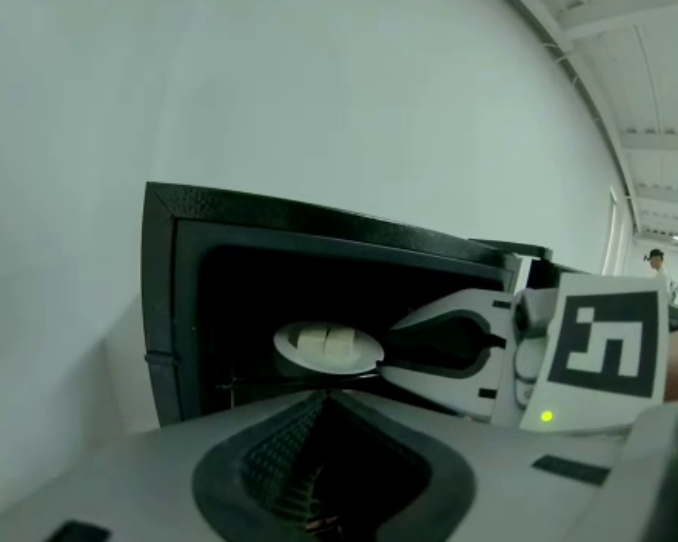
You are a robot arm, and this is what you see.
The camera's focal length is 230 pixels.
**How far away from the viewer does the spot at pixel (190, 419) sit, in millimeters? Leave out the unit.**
132

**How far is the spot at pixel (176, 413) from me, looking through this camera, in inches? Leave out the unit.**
5.0

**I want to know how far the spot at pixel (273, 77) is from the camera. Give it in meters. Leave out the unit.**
0.499

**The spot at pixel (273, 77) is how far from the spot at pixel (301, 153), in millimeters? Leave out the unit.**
224

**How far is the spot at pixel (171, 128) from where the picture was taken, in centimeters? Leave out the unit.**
42.5

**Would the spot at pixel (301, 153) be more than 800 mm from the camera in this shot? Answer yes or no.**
No.

